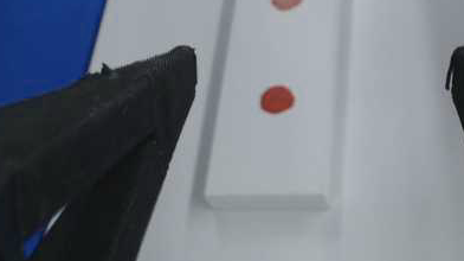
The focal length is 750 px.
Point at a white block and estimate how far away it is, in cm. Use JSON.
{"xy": [272, 159], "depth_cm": 35.1}
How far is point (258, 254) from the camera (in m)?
0.346
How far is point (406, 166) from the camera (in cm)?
35.9
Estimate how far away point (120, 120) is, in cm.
12.3
